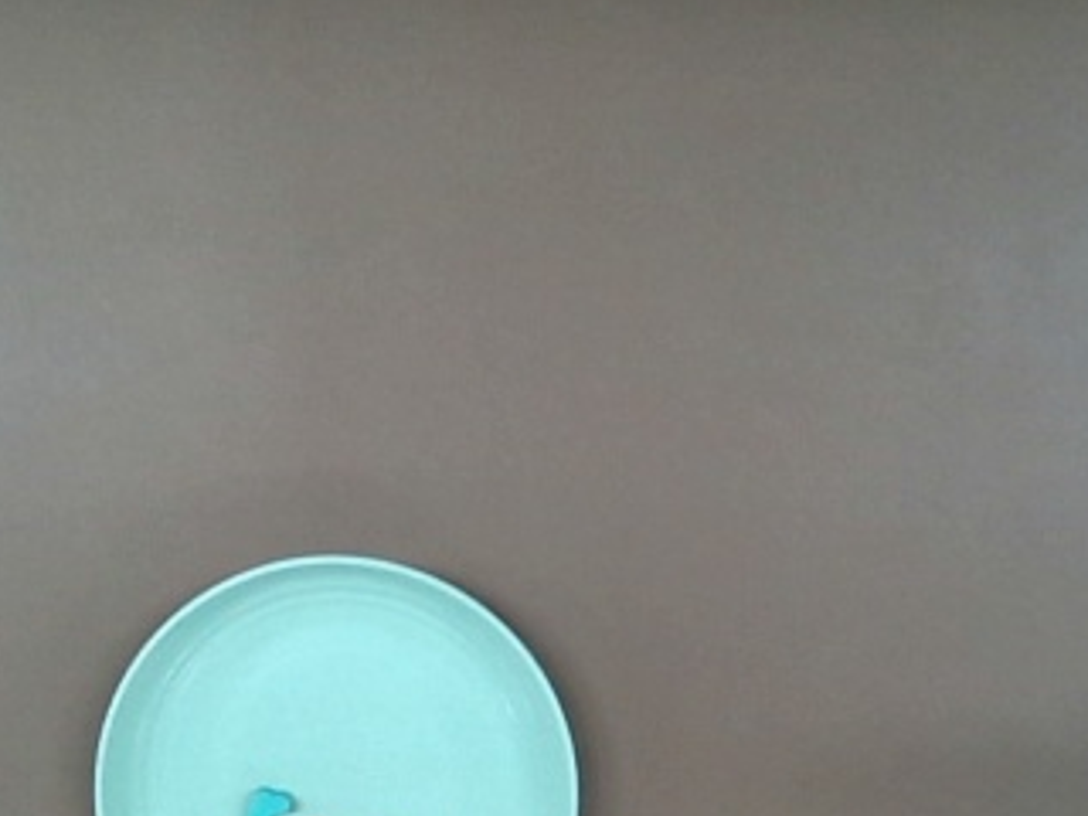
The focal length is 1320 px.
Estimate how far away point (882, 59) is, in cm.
53.8
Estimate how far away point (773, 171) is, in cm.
54.3
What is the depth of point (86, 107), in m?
0.55
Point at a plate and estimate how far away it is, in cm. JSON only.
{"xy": [348, 685], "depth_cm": 55.6}
